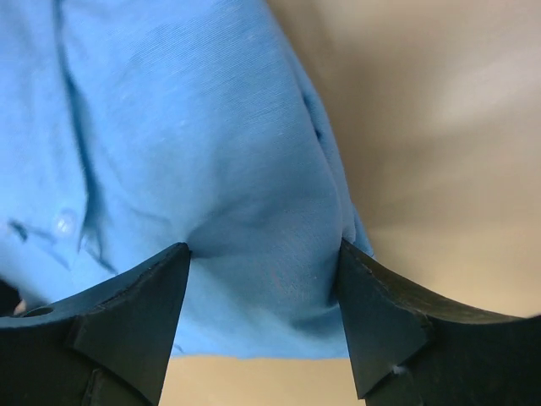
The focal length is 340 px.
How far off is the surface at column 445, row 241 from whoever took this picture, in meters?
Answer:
Around 0.151 m.
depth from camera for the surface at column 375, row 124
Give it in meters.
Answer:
Around 0.134 m.
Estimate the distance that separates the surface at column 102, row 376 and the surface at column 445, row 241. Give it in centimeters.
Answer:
Around 14.2 cm.
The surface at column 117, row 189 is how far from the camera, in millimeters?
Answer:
Around 151 mm.
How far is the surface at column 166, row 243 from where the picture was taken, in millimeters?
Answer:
Around 154 mm.
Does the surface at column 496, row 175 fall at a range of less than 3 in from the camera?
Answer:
No.
